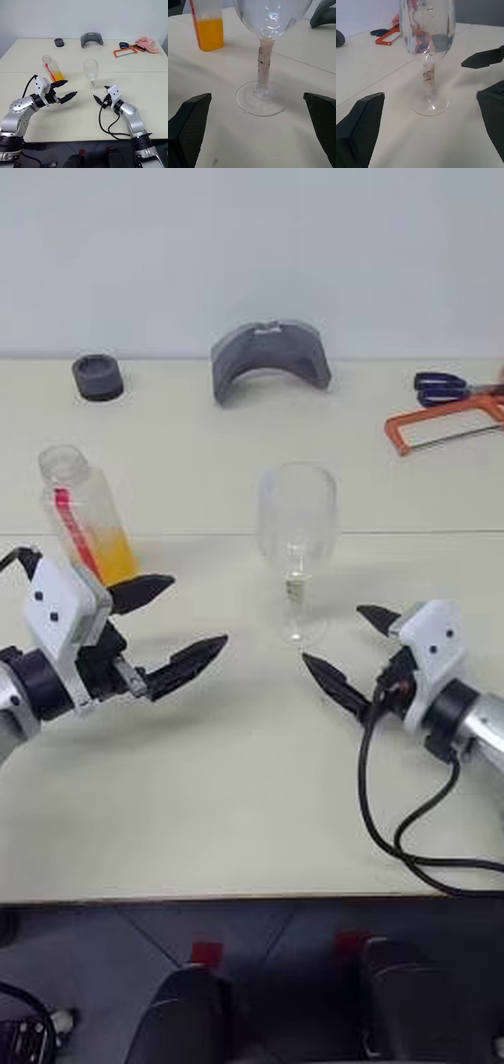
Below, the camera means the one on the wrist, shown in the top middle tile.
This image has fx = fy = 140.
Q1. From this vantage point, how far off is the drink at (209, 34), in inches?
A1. About 11.7 inches.

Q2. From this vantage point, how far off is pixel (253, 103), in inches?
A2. About 7.0 inches.

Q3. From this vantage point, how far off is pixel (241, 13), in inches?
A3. About 4.9 inches.

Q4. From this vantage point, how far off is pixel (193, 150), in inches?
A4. About 2.6 inches.

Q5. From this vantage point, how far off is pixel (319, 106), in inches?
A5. About 3.3 inches.

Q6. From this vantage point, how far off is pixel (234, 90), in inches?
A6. About 7.7 inches.

